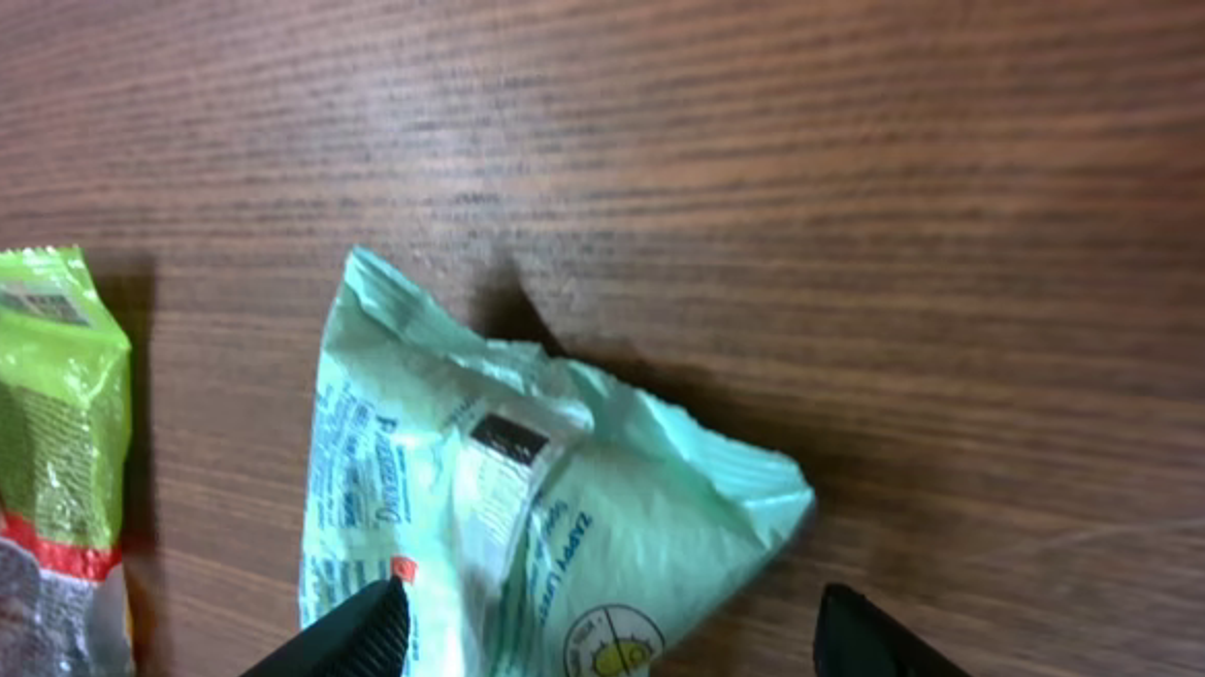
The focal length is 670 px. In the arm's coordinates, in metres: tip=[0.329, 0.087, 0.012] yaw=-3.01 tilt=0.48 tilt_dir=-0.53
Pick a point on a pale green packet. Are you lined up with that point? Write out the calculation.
Pale green packet: pixel (572, 519)
Going straight down, the gripper lands at: (609, 615)
Gap right in the picture: about -0.002 m
Gap up in the picture: about 0.016 m
Picture right, in the arm's axes = (cos(yaw), sin(yaw)) = (cos(-3.01), sin(-3.01)) = (-0.991, -0.131)
Picture up, in the arm's axes = (-sin(yaw), cos(yaw)) = (0.131, -0.991)
Move = gap right * picture right + gap up * picture up = -0.002 * (-0.991, -0.131) + 0.016 * (0.131, -0.991) = (0.004, -0.016) m
New position = tip + move = (0.329, 0.087) + (0.004, -0.016) = (0.333, 0.071) m
Distance to move = sqrt(0.004^2 + (-0.016)^2) = 0.016 m
Lined up (within 0.02 m)? 0.016 < 0.02, so yes
